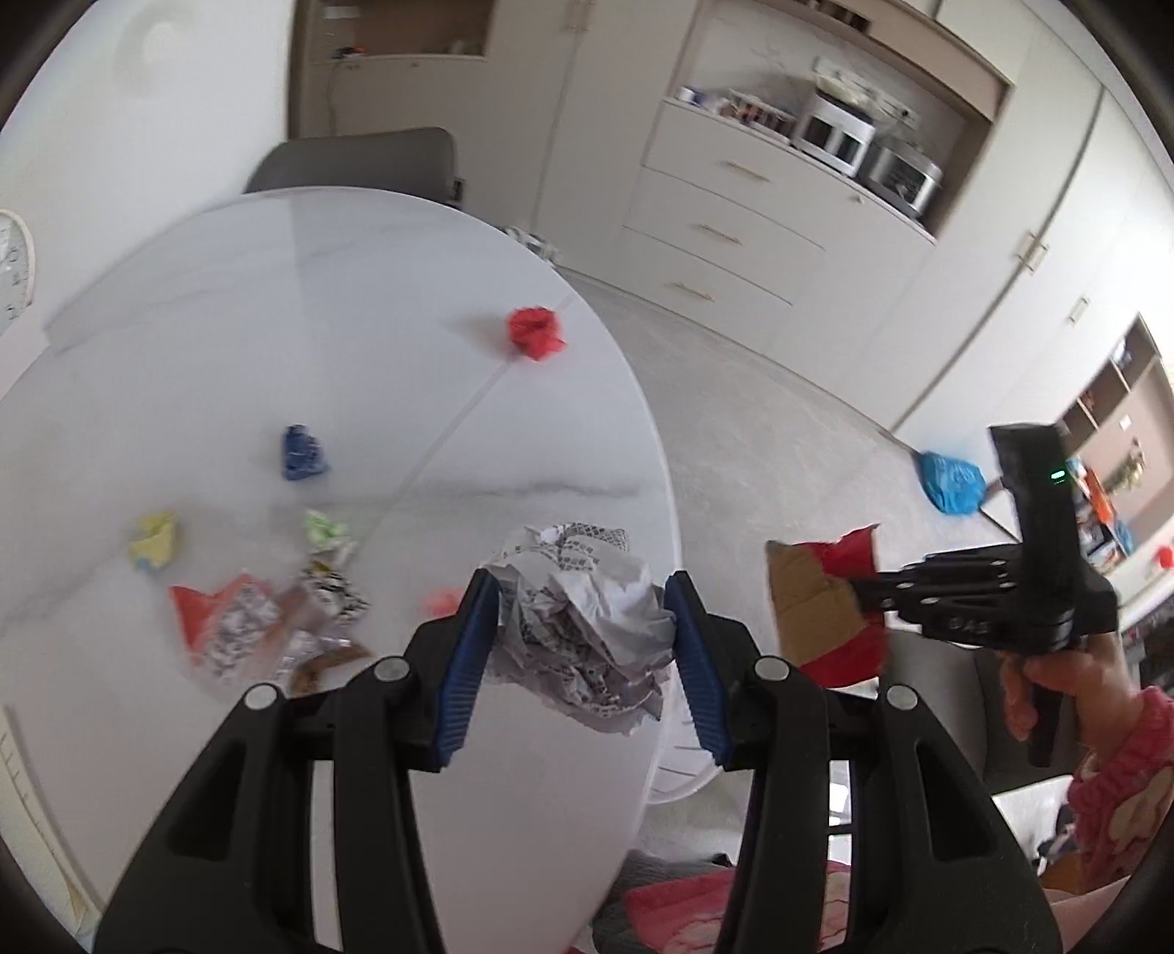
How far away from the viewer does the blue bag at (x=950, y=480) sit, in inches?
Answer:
about 64.9 in
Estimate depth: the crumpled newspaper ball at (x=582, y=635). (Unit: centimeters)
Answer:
about 10.6 cm
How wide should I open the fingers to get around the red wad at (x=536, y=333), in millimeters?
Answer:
about 52 mm
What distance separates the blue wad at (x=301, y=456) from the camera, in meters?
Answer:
about 0.279 m
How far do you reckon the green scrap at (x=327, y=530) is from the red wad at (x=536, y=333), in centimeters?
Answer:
about 25.0 cm
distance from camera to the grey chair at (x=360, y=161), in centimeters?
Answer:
about 65.1 cm
